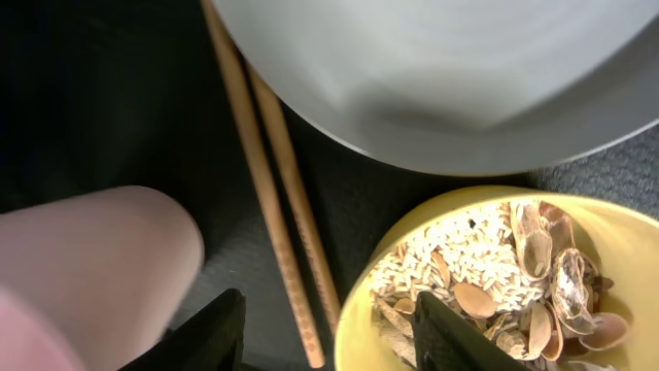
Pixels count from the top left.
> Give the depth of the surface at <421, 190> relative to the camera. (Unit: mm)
143 millimeters.
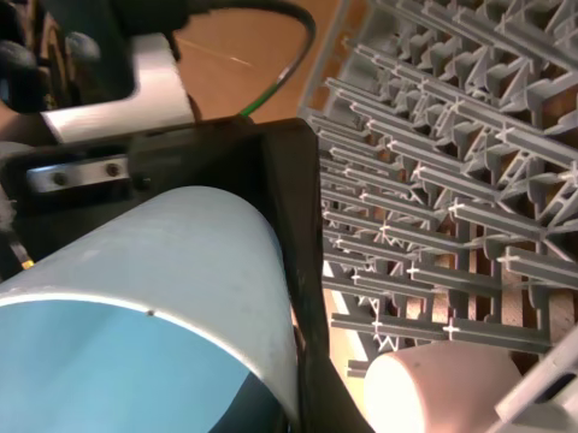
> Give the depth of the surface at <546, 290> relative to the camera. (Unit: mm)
257 millimeters.
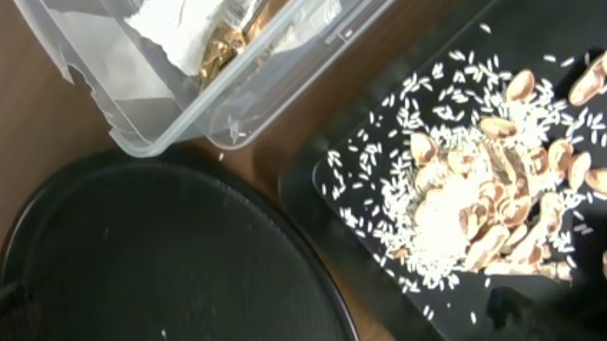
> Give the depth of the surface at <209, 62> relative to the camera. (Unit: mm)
310 millimeters.
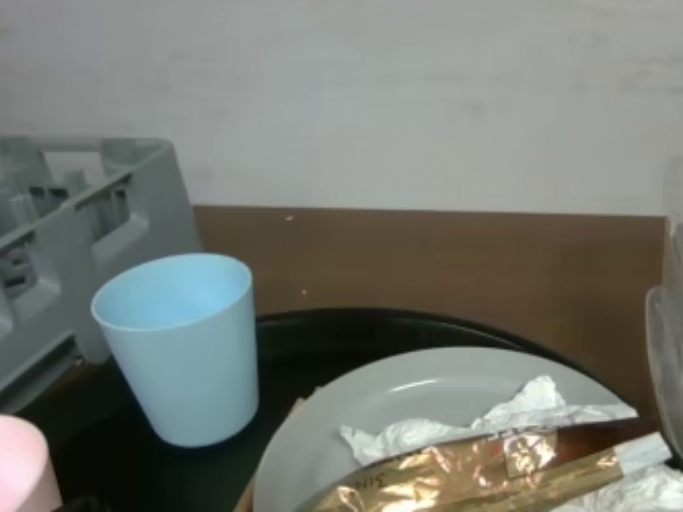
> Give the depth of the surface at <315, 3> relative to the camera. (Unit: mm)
580 millimeters.
